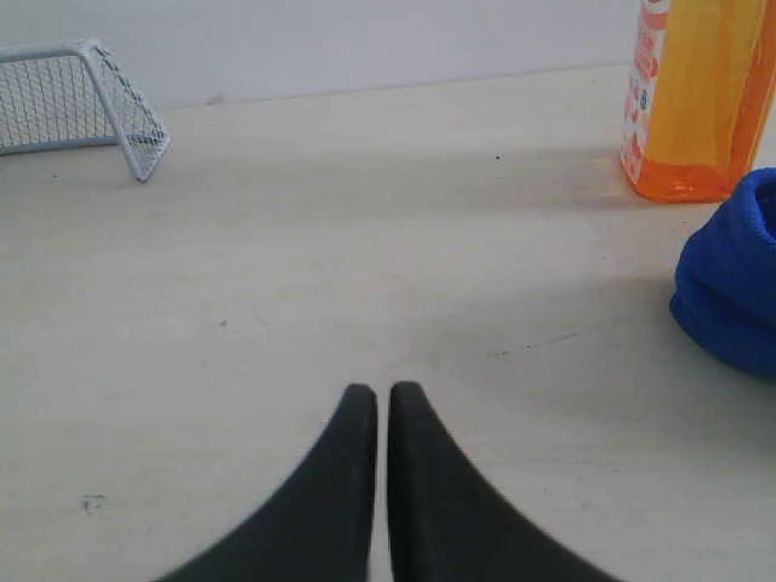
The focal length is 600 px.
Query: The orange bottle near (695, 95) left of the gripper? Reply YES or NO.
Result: NO.
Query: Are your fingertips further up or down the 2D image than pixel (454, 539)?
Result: In the 2D image, the fingertips appear further up.
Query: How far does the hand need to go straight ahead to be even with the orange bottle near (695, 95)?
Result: 0.299 m from the fingertips.
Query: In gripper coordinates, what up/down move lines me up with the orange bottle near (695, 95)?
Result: Move 0.040 m up.
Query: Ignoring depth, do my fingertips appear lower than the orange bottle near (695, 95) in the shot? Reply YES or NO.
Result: YES.
